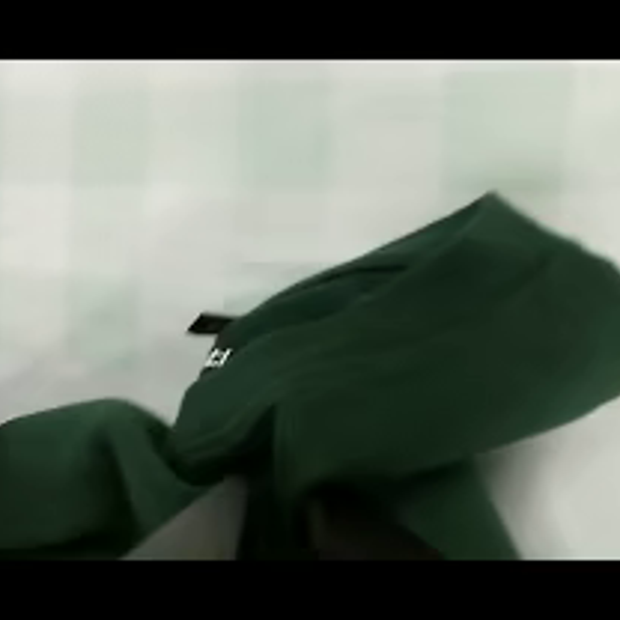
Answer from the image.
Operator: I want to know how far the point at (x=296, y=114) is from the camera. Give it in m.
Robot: 0.250
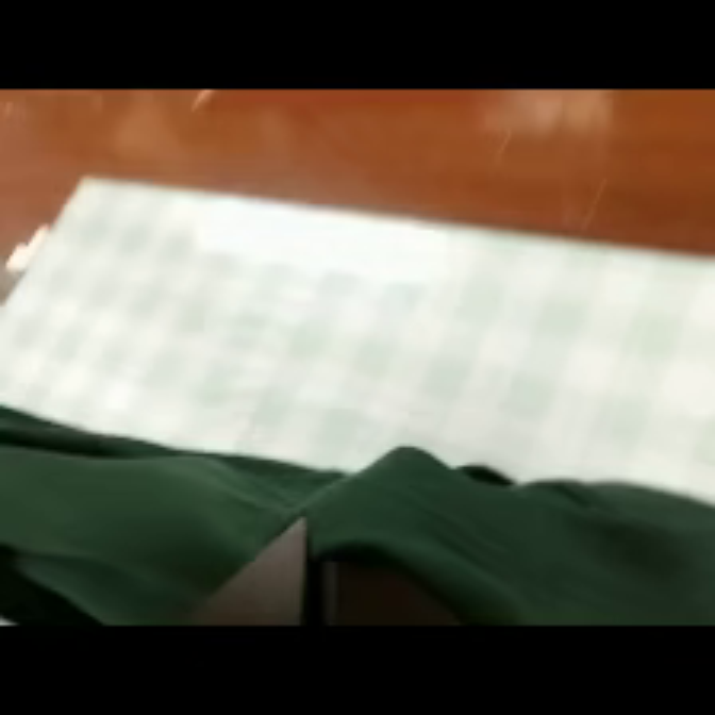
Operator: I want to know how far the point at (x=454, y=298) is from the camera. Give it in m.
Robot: 0.679
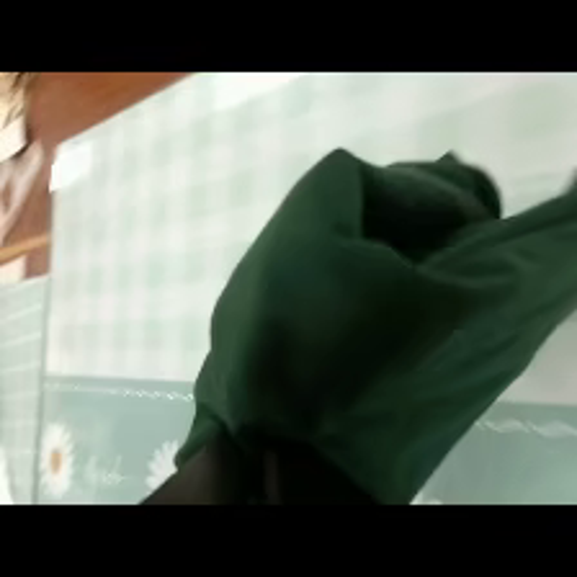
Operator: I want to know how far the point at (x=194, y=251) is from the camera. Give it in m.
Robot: 0.699
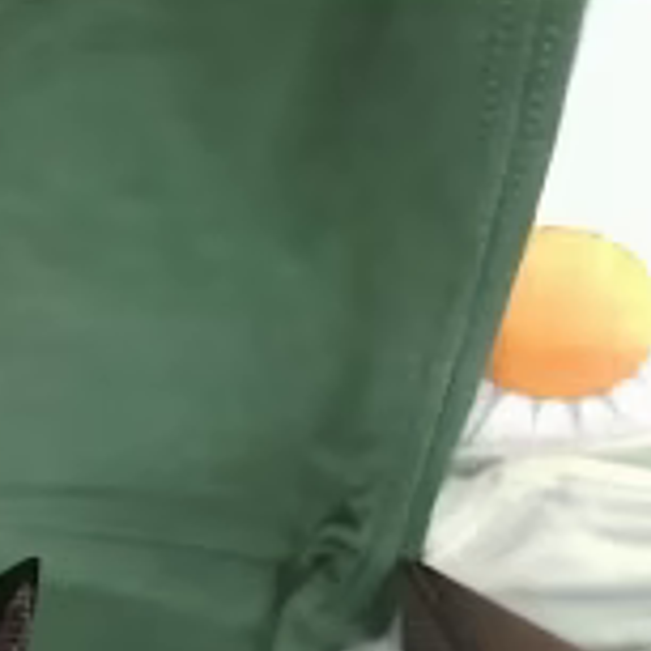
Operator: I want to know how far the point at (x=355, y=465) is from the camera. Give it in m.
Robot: 0.232
